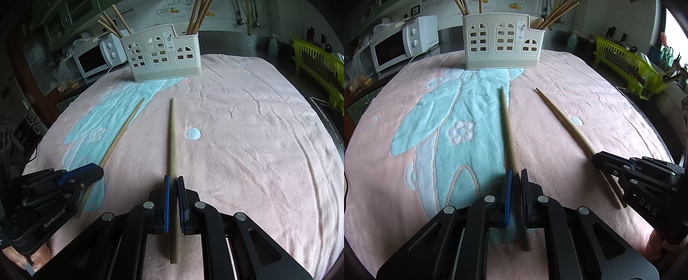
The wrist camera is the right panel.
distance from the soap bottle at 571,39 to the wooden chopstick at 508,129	41 inches
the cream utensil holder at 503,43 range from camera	10 inches
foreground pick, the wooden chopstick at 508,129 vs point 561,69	The wooden chopstick at 508,129
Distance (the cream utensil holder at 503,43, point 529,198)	12 inches
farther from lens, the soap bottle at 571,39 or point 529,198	The soap bottle at 571,39
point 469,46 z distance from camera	9 inches
